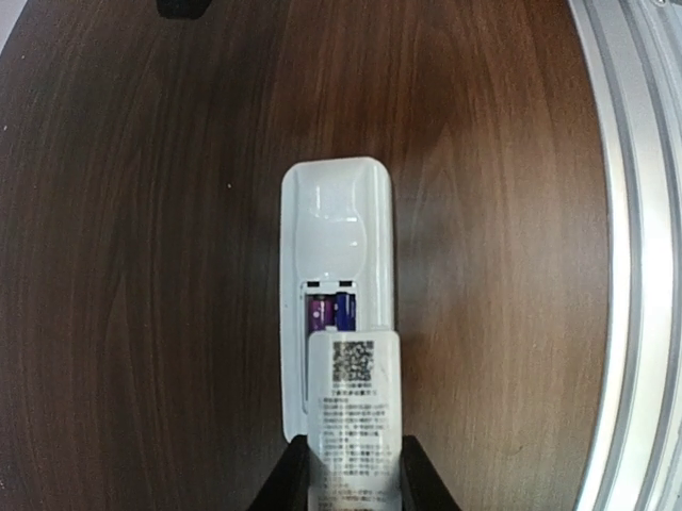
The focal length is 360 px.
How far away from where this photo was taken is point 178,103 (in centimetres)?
19.5

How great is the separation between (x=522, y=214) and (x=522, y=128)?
1.75 inches

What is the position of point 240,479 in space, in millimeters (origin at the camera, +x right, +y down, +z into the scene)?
(-60, 117, 168)

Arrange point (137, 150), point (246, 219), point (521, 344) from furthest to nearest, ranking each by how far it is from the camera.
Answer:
point (137, 150), point (246, 219), point (521, 344)

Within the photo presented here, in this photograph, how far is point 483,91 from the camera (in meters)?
0.159

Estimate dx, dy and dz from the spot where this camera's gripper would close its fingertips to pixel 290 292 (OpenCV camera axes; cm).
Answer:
(-2.6, -4.2, 5.8)

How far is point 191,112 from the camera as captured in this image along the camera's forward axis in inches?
7.56

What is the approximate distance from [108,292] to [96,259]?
0.026 m

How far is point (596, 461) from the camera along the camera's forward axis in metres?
0.133

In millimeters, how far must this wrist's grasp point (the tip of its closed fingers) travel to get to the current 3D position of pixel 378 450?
16

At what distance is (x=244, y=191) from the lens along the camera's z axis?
7.06 inches

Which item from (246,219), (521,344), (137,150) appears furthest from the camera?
(137,150)

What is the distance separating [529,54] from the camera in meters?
0.155

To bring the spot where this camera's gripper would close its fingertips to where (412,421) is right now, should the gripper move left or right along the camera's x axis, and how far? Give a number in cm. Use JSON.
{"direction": "right", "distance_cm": 2.8}

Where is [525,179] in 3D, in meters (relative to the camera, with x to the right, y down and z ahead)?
(0.083, -0.041, 0.152)

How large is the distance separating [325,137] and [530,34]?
133 mm

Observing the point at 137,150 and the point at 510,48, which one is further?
the point at 137,150

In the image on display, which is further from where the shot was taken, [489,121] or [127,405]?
[127,405]

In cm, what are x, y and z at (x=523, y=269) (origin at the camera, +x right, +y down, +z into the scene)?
(7.8, 0.2, 14.9)

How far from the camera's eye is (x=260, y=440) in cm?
16.7

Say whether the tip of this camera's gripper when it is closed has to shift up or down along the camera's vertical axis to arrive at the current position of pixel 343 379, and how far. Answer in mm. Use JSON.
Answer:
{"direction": "up", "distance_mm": 24}

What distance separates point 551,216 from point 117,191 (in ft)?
0.832

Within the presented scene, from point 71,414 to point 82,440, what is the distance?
2.1cm

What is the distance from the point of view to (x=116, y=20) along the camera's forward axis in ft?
0.741

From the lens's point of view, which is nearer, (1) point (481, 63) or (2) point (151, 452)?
(1) point (481, 63)

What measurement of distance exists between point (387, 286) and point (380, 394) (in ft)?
0.212

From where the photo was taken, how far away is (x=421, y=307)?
15.7cm
